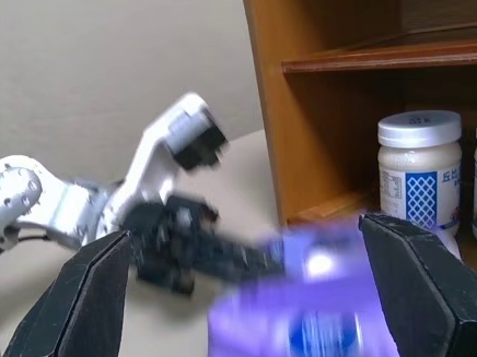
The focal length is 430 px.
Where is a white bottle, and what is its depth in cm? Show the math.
Pixel: (419, 152)
Edges: (380, 173), (458, 173)
Size in the image = 458 − 380 = 78 px
Physical size ≈ 5.2 cm
Distance = focal length × physical size ÷ size in the image = 430 × 5.2 ÷ 78 = 28.7 cm
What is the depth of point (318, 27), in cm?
37.5
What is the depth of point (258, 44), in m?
0.35
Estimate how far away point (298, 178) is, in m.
0.40
